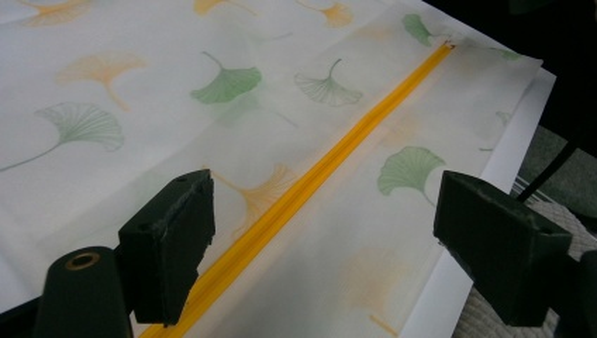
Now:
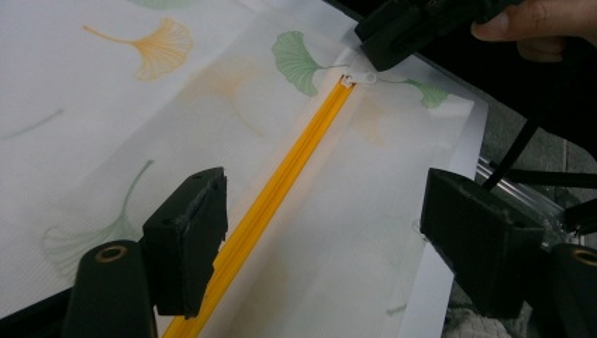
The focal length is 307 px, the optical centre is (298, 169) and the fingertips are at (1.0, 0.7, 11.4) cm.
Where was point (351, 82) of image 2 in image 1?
[452, 44]
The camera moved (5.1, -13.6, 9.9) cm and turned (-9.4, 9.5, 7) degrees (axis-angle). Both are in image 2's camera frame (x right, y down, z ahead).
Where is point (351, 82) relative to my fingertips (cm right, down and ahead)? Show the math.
Same point in image 1: (452, 44)
Lens distortion: small
Without the rotation = (452, 44) rotated by (9.4, -9.5, -7) degrees = (384, -25)
Parallax in y = -25 − 82 = -107 px
Pixels from centre = -25 − 169 = -194 px
Depth = (focal length × move down − pixels from centre × move ahead) ÷ parallax = (307 × (-13.6) − (-194) × 9.9) ÷ (-107) = (-4175.2 − (-1920.6)) ÷ (-107) = -2254.6 ÷ (-107) = 21.1 cm
Right of the camera = (x − centre x) × depth ÷ focal length = (351 − 298) × 21.1 ÷ 307 = 3.6 cm
Down from the camera = (y − centre y) × depth ÷ focal length = (82 − 169) × 21.1 ÷ 307 = -6.0 cm
Offset = (right, down, depth) − fingertips = (3.6, -6.0, 21.1) − (1.0, 0.7, 11.4) = (2.6, -6.7, 9.7) cm
Between the fingers? no
